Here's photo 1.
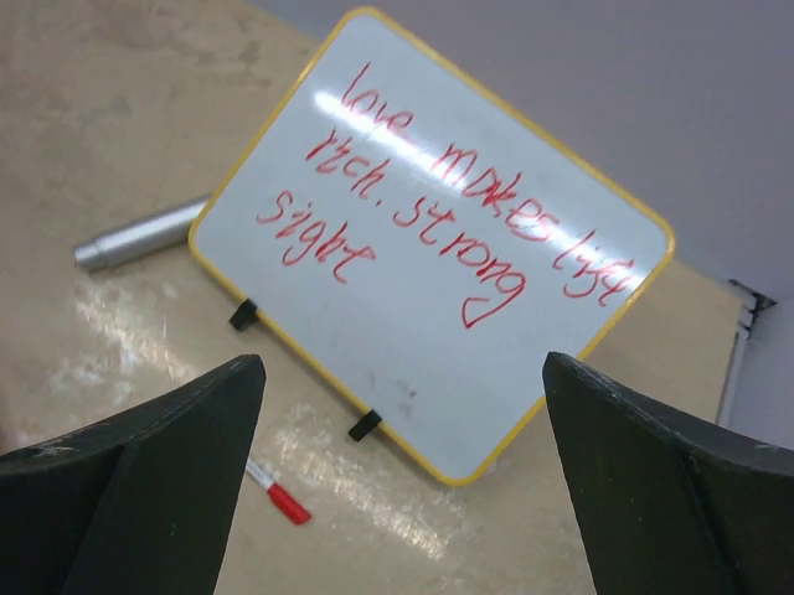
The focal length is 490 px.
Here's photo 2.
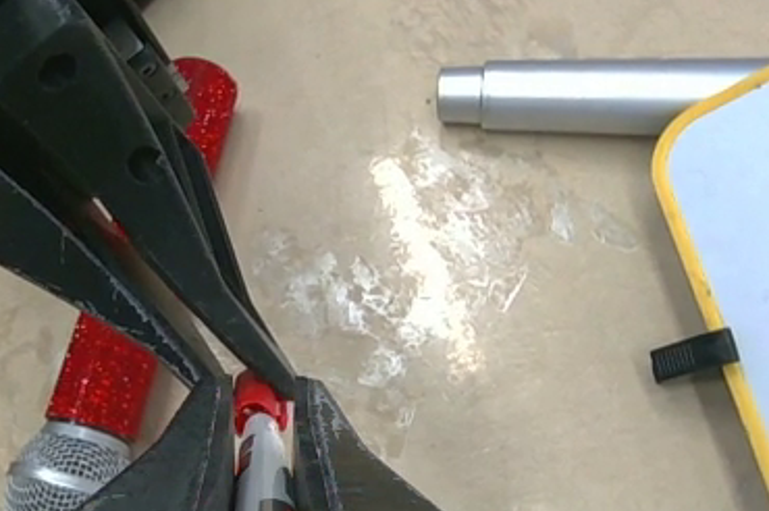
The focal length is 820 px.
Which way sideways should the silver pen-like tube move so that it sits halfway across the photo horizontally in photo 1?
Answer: Right.
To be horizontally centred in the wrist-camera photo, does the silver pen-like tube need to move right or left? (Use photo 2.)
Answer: Left.
